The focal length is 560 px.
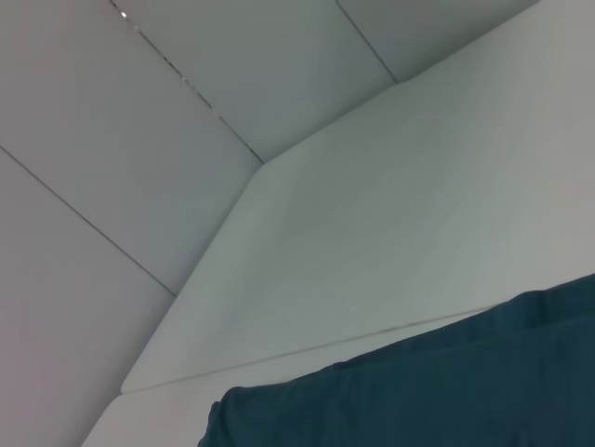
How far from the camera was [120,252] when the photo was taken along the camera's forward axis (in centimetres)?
99.4

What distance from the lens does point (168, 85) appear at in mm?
1146

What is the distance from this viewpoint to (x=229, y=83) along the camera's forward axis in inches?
44.84

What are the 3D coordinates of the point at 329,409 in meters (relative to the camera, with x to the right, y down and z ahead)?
(0.023, 0.159, 0.491)

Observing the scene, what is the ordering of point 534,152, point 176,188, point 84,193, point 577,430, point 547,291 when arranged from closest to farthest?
1. point 577,430
2. point 547,291
3. point 534,152
4. point 84,193
5. point 176,188

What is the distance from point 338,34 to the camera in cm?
98.0

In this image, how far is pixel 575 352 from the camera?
1.161ft

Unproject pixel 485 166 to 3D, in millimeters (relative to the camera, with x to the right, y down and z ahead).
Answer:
(194, -64, 600)

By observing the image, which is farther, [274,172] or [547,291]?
[274,172]

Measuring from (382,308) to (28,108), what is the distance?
28.19 inches

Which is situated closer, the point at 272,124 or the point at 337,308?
the point at 337,308

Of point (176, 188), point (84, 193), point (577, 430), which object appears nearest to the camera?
point (577, 430)

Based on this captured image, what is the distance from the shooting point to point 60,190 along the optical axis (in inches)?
37.28

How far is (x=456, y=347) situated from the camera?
0.434m

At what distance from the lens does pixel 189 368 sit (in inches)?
29.96

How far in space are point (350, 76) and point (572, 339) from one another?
761mm

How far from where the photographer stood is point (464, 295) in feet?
1.553

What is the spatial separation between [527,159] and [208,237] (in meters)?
0.712

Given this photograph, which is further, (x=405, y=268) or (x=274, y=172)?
(x=274, y=172)

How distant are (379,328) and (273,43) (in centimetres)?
67.9

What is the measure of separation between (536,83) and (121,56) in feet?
2.516

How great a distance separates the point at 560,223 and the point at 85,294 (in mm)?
746

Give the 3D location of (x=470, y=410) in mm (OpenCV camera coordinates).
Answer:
(113, 124, 383)
